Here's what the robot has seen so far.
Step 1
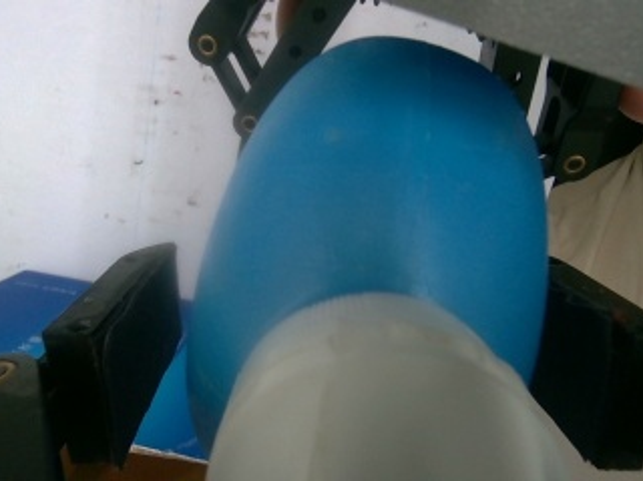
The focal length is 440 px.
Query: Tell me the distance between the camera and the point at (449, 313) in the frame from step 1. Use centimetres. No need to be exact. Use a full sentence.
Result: The distance between the lens and the point at (449, 313) in the frame from step 1 is 7 cm.
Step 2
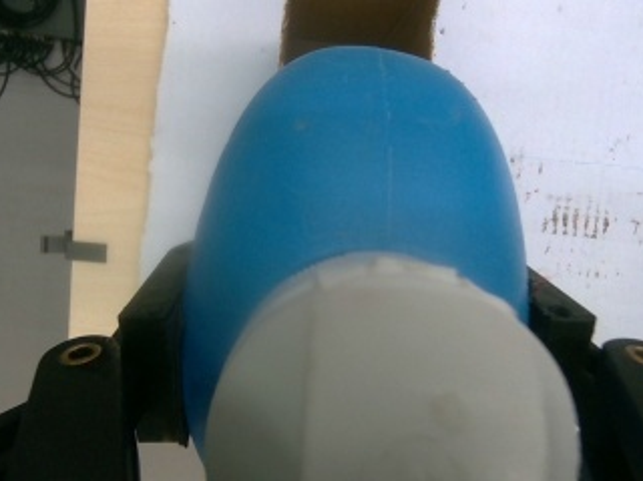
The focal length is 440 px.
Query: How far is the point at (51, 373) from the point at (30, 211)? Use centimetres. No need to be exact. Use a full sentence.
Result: From the point at (51, 373) to the point at (30, 211) it is 120 cm.
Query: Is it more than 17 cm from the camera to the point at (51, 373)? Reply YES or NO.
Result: NO
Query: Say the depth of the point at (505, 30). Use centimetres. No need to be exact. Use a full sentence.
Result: The point at (505, 30) lies at roughly 46 cm from the camera.
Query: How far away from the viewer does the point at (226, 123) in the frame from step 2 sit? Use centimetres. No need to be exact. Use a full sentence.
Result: The range from the camera to the point at (226, 123) in the frame from step 2 is 45 cm.
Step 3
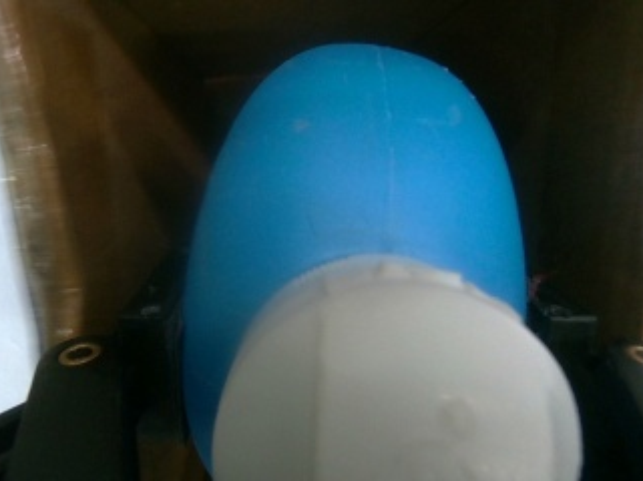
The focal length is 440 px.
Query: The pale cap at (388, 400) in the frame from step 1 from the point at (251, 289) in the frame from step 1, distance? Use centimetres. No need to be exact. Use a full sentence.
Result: The straight-line distance between the pale cap at (388, 400) in the frame from step 1 and the point at (251, 289) in the frame from step 1 is 3 cm.
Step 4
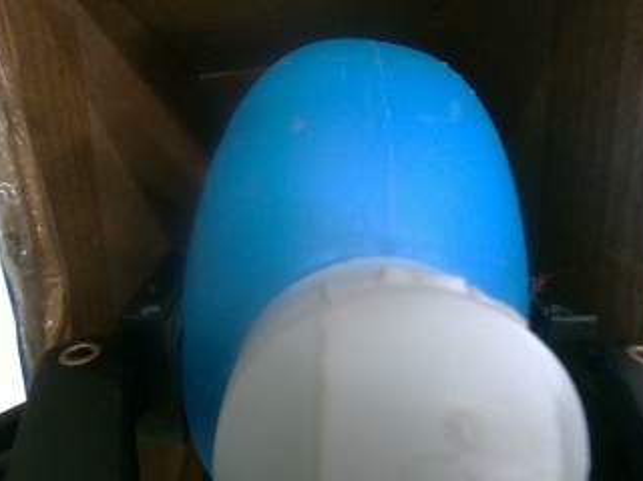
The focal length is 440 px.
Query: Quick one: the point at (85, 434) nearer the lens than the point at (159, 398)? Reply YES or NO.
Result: YES
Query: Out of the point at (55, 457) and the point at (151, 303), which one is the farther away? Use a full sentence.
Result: Of the point at (55, 457) and the point at (151, 303), the more distant from the viewpoint is the point at (151, 303).
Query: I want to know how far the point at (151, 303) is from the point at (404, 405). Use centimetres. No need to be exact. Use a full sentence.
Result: The distance from the point at (151, 303) to the point at (404, 405) is 6 cm.
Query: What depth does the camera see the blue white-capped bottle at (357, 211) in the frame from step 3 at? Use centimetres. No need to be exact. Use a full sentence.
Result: The blue white-capped bottle at (357, 211) in the frame from step 3 sits 7 cm from the camera.
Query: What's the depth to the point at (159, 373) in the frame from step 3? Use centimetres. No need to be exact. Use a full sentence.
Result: The picture puts the point at (159, 373) in the frame from step 3 at a depth of 8 cm.
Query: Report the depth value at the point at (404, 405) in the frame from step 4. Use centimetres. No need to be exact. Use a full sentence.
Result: From the lens, the point at (404, 405) in the frame from step 4 is about 6 cm away.
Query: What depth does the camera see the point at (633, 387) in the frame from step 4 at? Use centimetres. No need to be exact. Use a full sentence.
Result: The point at (633, 387) in the frame from step 4 has a depth from the camera of 7 cm.
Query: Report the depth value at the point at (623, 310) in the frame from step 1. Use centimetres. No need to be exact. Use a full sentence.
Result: The distance from the camera to the point at (623, 310) in the frame from step 1 is 8 cm.
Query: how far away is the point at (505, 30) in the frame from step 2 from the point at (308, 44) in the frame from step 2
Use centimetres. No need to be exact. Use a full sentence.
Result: distance from the point at (308, 44) in the frame from step 2 to the point at (505, 30) in the frame from step 2 is roughly 27 cm
